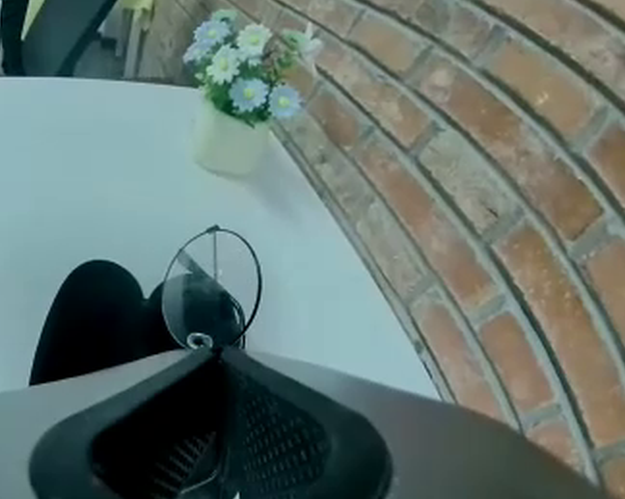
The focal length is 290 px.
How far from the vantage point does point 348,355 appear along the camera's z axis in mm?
303

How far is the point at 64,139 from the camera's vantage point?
23.9cm

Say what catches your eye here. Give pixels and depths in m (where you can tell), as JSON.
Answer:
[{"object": "flower pot", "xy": [240, 91], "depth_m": 0.244}, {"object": "dark case", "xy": [91, 322]}, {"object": "thin wire-framed glasses", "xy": [213, 280]}]

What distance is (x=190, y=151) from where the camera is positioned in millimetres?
343

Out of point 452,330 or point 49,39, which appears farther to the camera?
point 49,39

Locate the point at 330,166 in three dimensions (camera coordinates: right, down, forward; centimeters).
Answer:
(3.0, -11.9, 42.2)

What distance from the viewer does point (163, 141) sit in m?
0.33

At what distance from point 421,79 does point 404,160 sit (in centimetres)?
9.4

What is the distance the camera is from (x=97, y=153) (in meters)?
0.26

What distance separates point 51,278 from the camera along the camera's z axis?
0.17 meters

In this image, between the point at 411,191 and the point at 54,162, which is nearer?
the point at 54,162

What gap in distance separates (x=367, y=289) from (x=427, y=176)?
149mm

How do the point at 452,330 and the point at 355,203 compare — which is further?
the point at 355,203

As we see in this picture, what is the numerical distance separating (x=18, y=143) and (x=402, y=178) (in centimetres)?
45.2

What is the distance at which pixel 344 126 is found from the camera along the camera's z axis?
0.39 m

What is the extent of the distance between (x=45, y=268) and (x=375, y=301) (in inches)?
13.79

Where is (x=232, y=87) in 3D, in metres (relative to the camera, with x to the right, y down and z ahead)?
(-0.069, -0.154, 0.242)

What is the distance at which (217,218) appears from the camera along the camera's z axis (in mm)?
306
